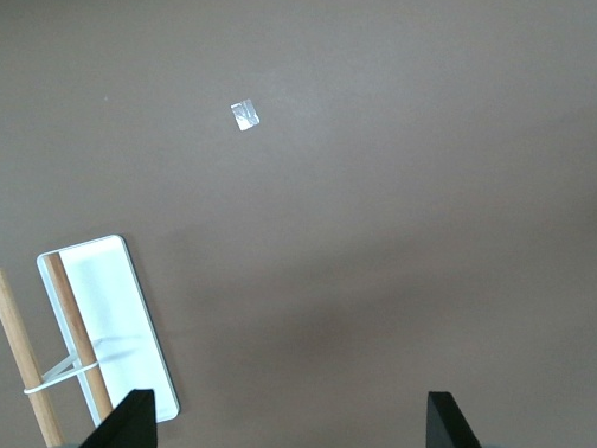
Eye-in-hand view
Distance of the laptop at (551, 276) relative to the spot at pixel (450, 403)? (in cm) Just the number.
no laptop in view
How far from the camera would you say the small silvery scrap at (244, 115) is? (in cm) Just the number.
53.2
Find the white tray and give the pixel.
(113, 315)
